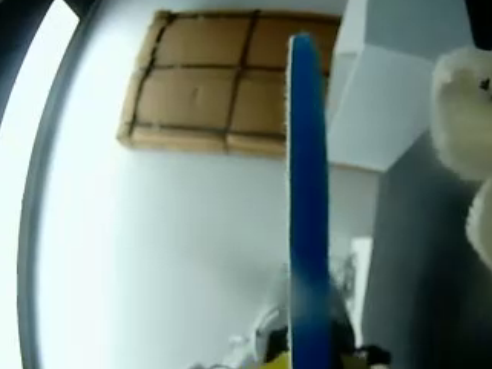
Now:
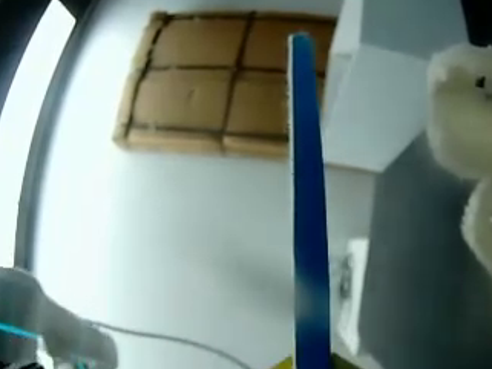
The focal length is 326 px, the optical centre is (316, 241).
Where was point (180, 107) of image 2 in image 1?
[184, 106]
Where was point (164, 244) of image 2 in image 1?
[168, 242]
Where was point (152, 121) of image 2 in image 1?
[156, 120]
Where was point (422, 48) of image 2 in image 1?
[426, 48]
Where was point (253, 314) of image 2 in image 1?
[256, 313]
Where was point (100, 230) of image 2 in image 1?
[103, 228]
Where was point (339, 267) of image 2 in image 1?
[342, 266]
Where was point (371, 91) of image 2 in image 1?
[376, 90]
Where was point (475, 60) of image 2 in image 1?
[481, 63]
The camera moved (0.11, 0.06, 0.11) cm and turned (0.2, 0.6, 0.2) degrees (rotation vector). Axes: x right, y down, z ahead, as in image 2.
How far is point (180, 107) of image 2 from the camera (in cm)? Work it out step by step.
Same point in image 1: (184, 106)
Lens distortion: too large to triangulate
Depth by eye ≈ 136.3 cm
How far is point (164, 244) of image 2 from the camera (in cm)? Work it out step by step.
Same point in image 1: (168, 242)
Lens distortion: too large to triangulate
Depth by eye ≈ 146.3 cm
